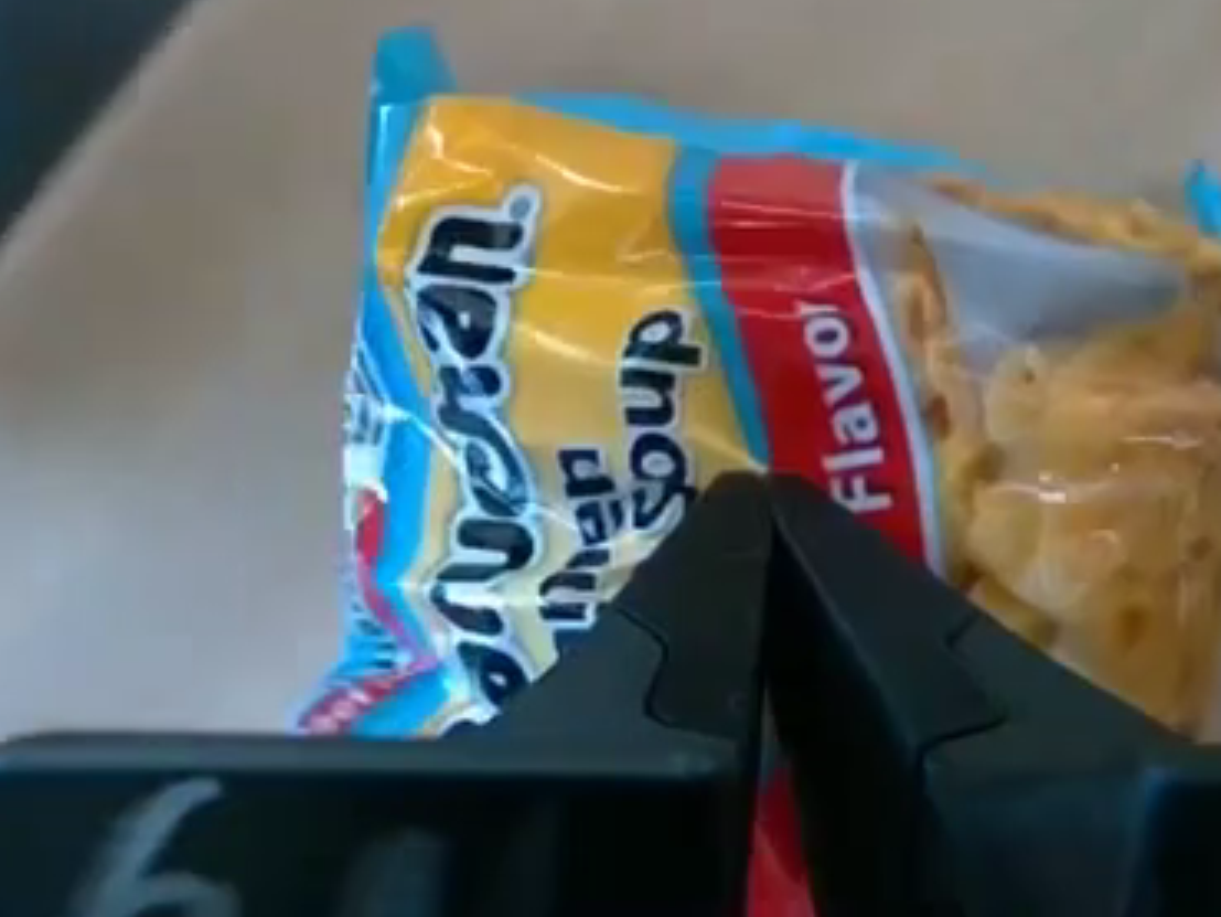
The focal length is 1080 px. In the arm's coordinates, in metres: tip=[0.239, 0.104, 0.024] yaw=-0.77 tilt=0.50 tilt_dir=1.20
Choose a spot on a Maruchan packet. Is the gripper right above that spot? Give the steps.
Maruchan packet: pixel (766, 451)
Going straight down, the gripper lands at: (807, 510)
Offset right in the image ≈ -0.001 m
Offset up in the image ≈ 0.008 m
Image right, in the arm's axes = (cos(yaw), sin(yaw)) = (cos(-0.77), sin(-0.77)) = (0.718, -0.696)
Image up, in the arm's axes = (-sin(yaw), cos(yaw)) = (0.696, 0.718)
Move = offset right × image right + offset up × image up = -0.001 × (0.718, -0.696) + 0.008 × (0.696, 0.718) = (0.005, 0.006) m
New position = tip + move = (0.239, 0.104) + (0.005, 0.006) = (0.244, 0.110) m
Distance to move = √(0.005² + 0.006²) = 0.008 m
Lined up (within 0.02 m)? 0.008 < 0.02, so yes
